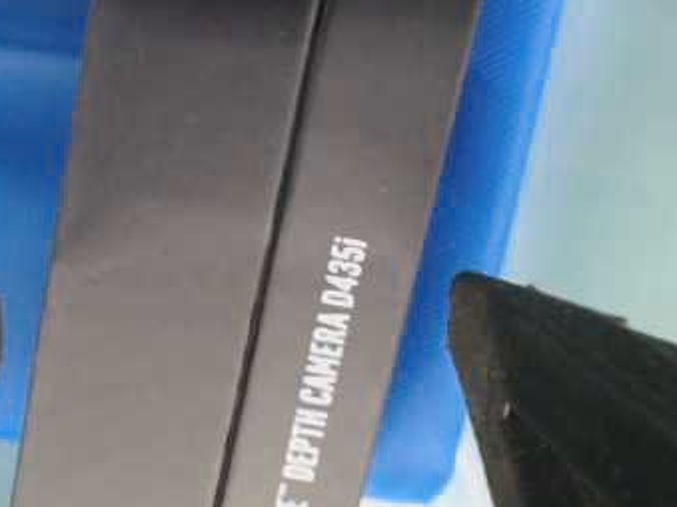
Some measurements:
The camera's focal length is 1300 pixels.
distance from camera to point 316,142, in centimeters? Roughly is fine.
Depth: 18 centimetres.

At what distance from the camera does point 484,394 appear, in centimeters? Roughly is fine.
That's 15 centimetres.

Checking: how far is point 46,234 from my camera right now, in centimeters? Roughly is fine.
That's 27 centimetres.

Checking: how far is point 316,142 from point 46,234, in centimeters? Roughly is fine.
approx 11 centimetres

In this picture, how far from the camera is point 296,436, in centimeters? Roughly is fine.
19 centimetres or so.

Measure the straight-line distance from point 372,328 to point 292,188. I need it in centimeters. Roughly is fine.
I get 2 centimetres.

So how far away from us is point 372,328 in this picture, in centimeters? Roughly is fine.
19 centimetres, roughly.

How far from the camera would you say point 198,290 is, in centimeters? Roughly is fine.
Depth: 18 centimetres.

